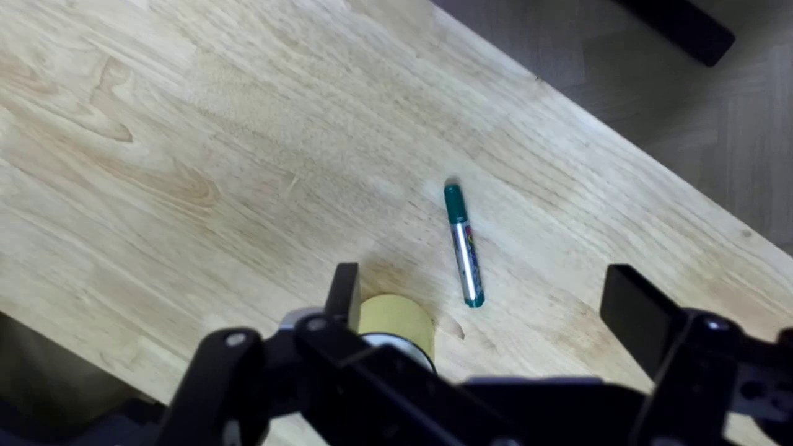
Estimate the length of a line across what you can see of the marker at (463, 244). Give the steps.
Real span ~ 12.1 cm
Opposite edges: (450, 179), (476, 307)
Apparent span = sqrt((476 - 450)**2 + (307 - 179)**2) = 131 px
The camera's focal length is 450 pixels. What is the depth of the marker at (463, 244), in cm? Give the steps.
Depth = focal length * real span / apparent span = 450 * 12.1 / 131 = 41.6 cm
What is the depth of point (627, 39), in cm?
98.7
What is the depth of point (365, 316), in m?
0.407
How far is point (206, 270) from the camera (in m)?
0.462
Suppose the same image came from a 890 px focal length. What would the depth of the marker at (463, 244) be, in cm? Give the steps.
Depth = focal length * real span / apparent span = 890 * 12.1 / 131 = 82.2 cm
